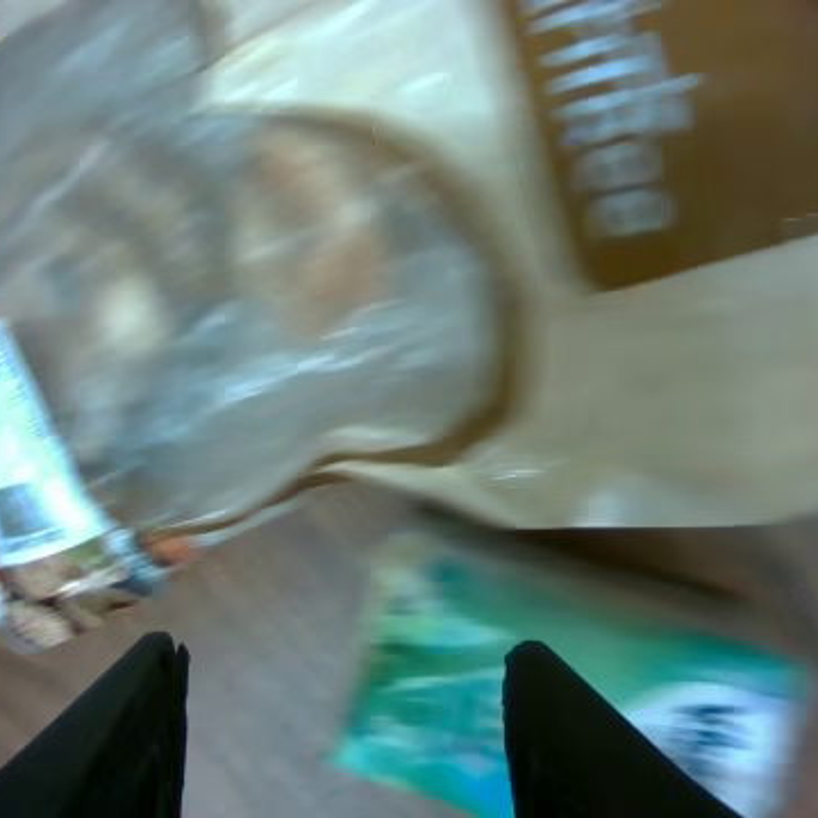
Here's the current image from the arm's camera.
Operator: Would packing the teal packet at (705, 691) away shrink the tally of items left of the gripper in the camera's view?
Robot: no
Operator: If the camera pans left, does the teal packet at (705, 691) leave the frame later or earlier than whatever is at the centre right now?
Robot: earlier
